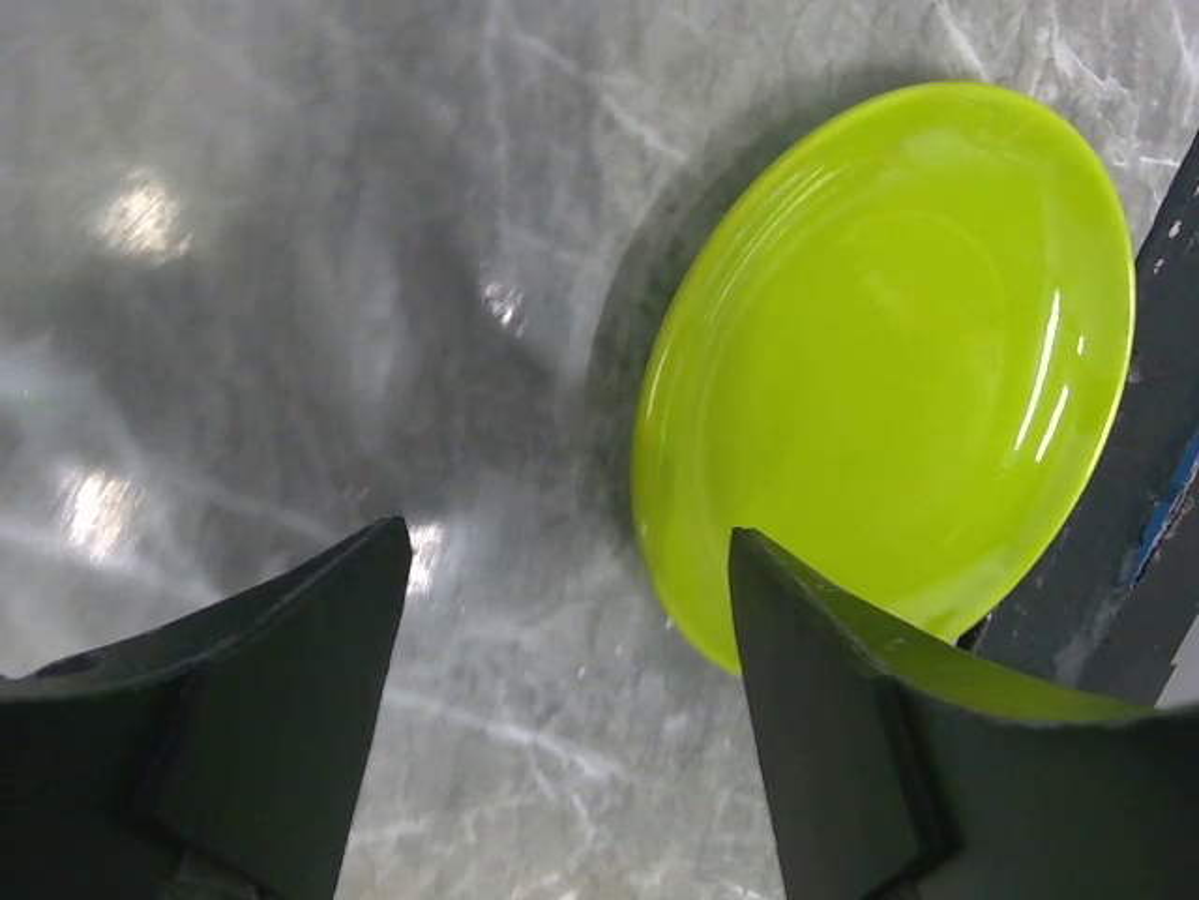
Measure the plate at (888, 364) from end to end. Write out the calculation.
Physical span ≈ 14.9 cm
Edge pixels: (720, 664), (1045, 107)
Span in the image = √((1045 - 720)² + (664 - 107)²) = 645 px
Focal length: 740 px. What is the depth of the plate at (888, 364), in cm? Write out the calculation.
Distance = focal length · physical span / span in the image = 740 · 14.9 / 645 = 17.1 cm
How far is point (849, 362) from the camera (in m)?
0.183
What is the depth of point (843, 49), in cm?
15.8
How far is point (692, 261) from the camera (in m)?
0.161
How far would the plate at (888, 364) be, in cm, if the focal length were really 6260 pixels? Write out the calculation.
Distance = focal length · physical span / span in the image = 6260 · 14.9 / 645 = 144.6 cm
